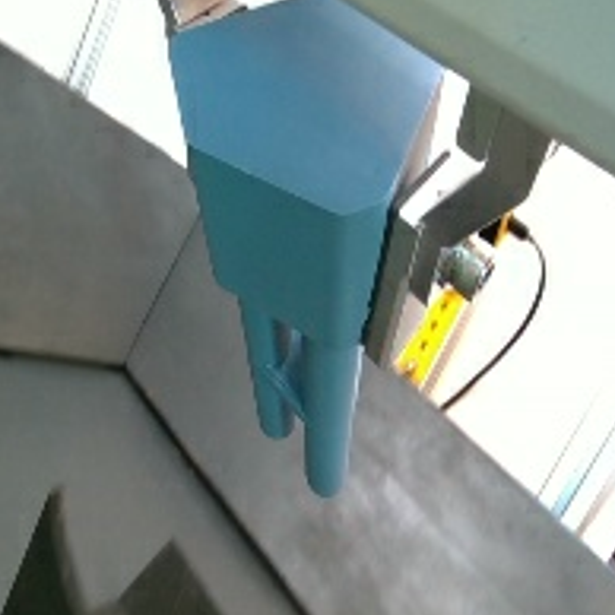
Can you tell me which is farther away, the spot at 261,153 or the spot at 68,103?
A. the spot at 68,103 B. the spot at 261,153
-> A
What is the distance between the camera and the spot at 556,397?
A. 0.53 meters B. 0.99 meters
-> A
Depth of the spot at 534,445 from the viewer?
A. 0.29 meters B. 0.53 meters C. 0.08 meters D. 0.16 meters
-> B
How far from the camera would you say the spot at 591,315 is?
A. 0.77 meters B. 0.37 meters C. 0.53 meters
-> C
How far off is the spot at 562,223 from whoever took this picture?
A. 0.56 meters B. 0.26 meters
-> A
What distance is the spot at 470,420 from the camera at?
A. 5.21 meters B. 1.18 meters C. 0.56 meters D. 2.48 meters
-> C
